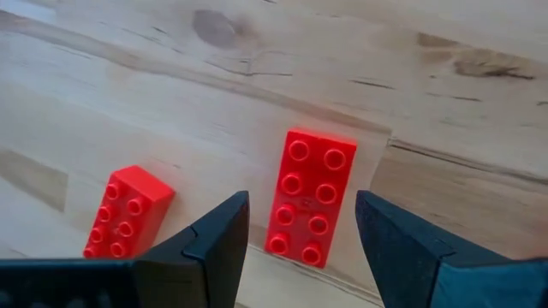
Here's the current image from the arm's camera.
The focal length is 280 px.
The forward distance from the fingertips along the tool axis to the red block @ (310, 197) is 0.018 m.
